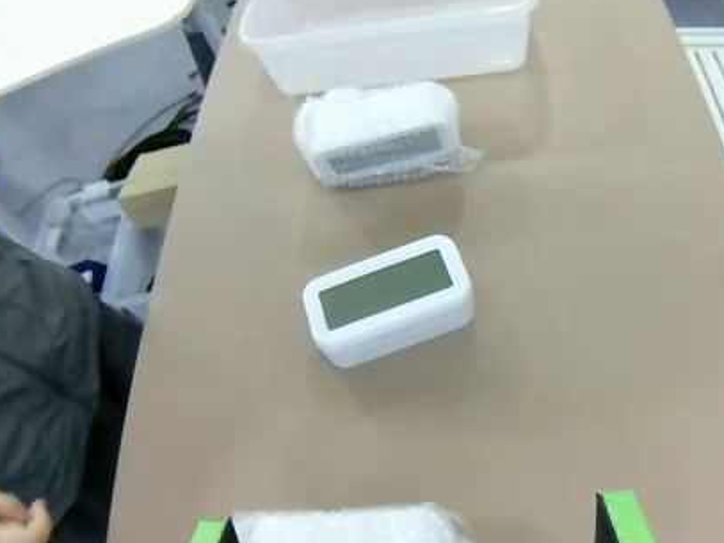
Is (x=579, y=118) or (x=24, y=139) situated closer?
(x=579, y=118)

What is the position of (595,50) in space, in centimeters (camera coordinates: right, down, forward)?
(26.7, -26.4, 69.6)

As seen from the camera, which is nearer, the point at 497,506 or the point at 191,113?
the point at 497,506

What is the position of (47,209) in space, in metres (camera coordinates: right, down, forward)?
(-1.155, -0.249, 2.184)

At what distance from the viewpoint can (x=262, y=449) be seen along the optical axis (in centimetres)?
53.0

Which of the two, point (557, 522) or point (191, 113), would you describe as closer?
point (557, 522)

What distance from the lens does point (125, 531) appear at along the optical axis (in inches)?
20.40

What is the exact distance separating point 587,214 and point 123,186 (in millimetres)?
1561

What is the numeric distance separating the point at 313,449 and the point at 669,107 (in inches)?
19.84

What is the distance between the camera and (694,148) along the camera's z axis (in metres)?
0.591

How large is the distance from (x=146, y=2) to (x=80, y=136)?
1.715 meters

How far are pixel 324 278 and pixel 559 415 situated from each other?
22.6 centimetres

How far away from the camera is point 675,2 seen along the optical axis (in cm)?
206.4

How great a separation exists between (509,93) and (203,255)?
1.223 feet

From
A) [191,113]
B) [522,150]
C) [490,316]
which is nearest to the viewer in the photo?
[490,316]

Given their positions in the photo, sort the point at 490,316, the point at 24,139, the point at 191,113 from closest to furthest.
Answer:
the point at 490,316 → the point at 191,113 → the point at 24,139

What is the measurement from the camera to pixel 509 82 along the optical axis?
694mm

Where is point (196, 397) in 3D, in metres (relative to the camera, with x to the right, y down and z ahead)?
(-0.153, 0.113, 0.574)

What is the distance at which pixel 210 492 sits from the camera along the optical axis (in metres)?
0.521

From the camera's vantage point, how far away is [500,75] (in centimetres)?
70.3

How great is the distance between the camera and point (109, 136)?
246.8 cm

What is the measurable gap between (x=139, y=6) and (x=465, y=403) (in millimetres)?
906

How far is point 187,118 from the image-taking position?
90.28 inches
